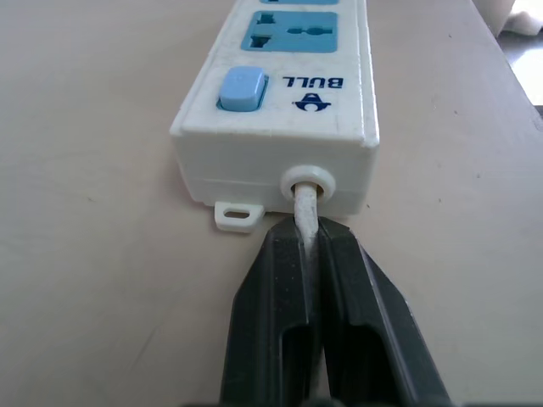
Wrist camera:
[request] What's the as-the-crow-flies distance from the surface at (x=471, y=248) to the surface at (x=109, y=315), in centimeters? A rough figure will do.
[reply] 11
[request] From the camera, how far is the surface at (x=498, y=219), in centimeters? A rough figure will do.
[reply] 11
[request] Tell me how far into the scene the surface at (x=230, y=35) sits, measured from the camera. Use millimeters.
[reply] 127
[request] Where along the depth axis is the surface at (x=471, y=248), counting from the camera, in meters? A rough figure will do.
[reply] 0.10
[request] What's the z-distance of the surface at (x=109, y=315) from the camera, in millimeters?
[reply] 93
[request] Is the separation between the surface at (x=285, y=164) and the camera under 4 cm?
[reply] No.
